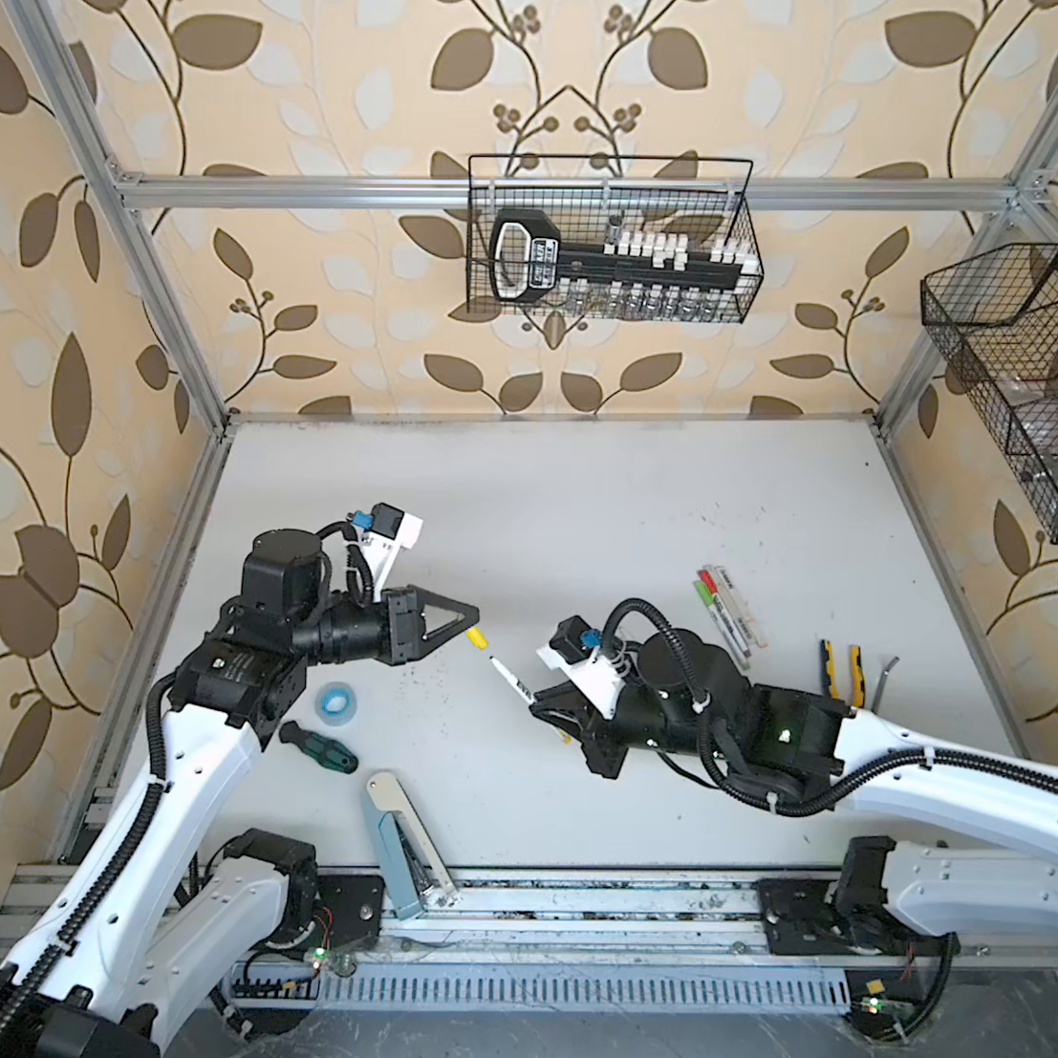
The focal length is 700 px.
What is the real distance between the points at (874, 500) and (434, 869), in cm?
85.6
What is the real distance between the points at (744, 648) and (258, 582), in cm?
66.9
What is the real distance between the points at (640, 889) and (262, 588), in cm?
54.0
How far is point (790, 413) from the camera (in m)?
1.264
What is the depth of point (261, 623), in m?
0.573
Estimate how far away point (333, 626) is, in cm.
61.8
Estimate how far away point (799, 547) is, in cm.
106.3
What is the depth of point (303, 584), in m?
0.585
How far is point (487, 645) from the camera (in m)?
0.700
